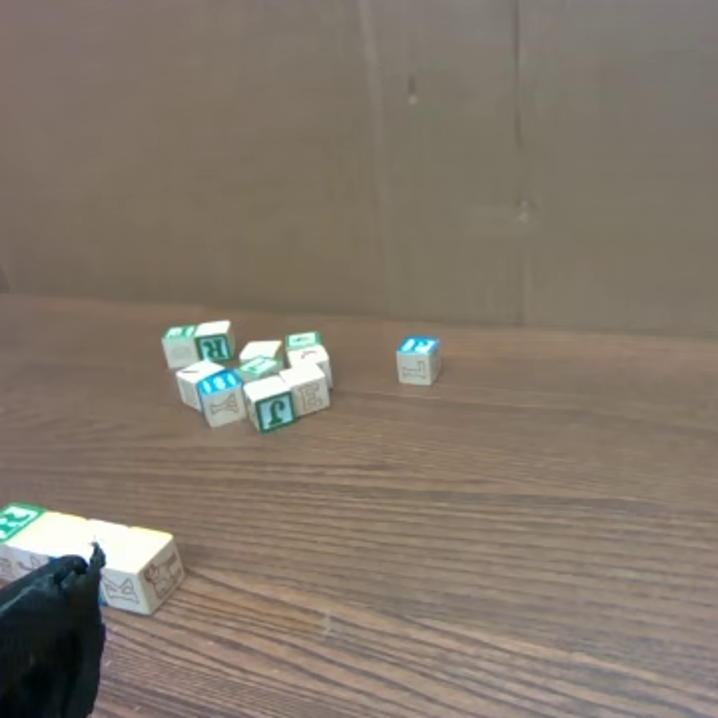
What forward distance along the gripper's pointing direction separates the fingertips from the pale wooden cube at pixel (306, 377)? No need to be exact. 39 cm
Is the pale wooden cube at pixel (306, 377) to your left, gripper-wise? yes
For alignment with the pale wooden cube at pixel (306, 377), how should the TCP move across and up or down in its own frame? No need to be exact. left: 11 cm and down: 16 cm
